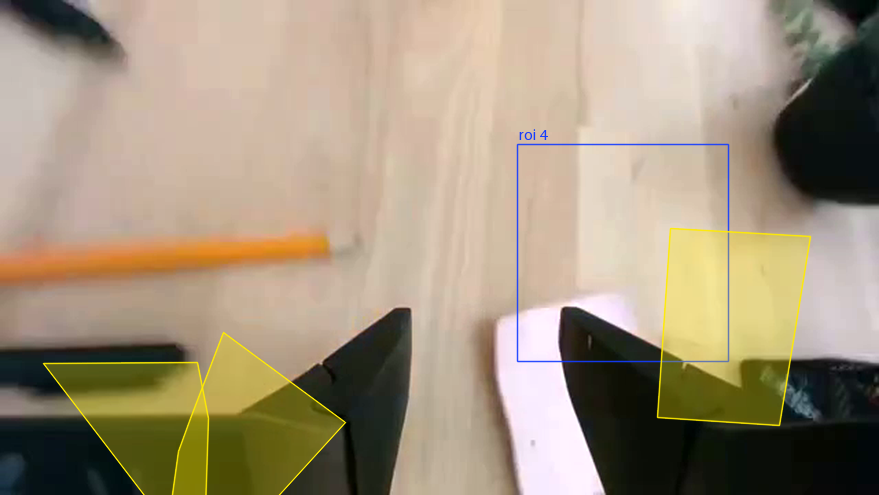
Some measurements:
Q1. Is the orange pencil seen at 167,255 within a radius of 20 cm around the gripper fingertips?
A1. yep

